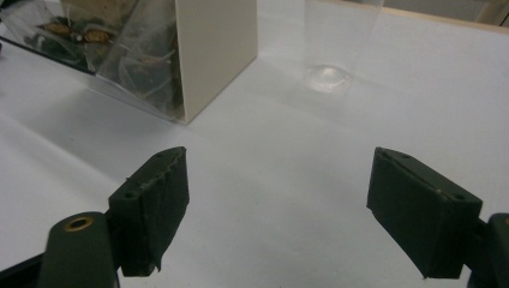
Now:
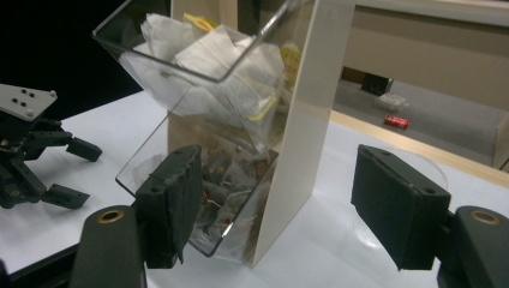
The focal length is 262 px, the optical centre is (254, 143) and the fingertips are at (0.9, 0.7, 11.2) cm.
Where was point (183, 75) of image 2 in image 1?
out of view
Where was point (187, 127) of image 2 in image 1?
out of view
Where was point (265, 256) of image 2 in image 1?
[202, 114]
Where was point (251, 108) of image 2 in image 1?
out of view
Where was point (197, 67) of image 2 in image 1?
out of view
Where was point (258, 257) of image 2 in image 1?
[191, 114]
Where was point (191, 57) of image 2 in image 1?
out of view
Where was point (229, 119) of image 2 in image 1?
out of view
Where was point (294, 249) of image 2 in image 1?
[237, 105]
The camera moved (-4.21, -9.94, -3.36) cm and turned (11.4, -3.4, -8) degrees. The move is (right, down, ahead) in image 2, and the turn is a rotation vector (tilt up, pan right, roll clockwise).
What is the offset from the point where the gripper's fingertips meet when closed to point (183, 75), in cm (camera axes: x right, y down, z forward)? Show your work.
In image 1: out of view, so can't triangulate
Depth by eye ≈ 13.8 cm
Right of the camera = (x - centre x) · depth / focal length = (183 - 254) · 13.8 / 262 = -3.7 cm
Down from the camera = (y - centre y) · depth / focal length = (75 - 143) · 13.8 / 262 = -3.6 cm
From the fingertips = (right, down, depth) - fingertips = (-3.7, -3.6, 13.8) - (0.9, 0.7, 11.2) = (-4.6, -4.3, 2.6) cm
Would closing now pinch that exact spot? no
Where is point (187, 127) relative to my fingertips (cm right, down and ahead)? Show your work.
In image 1: out of view, so can't triangulate
Depth by eye ≈ 28.6 cm
Right of the camera = (x - centre x) · depth / focal length = (187 - 254) · 28.6 / 262 = -7.3 cm
Down from the camera = (y - centre y) · depth / focal length = (127 - 143) · 28.6 / 262 = -1.7 cm
From the fingertips = (right, down, depth) - fingertips = (-7.3, -1.7, 28.6) - (0.9, 0.7, 11.2) = (-8.2, -2.4, 17.4) cm
Would closing now pinch that exact spot? no
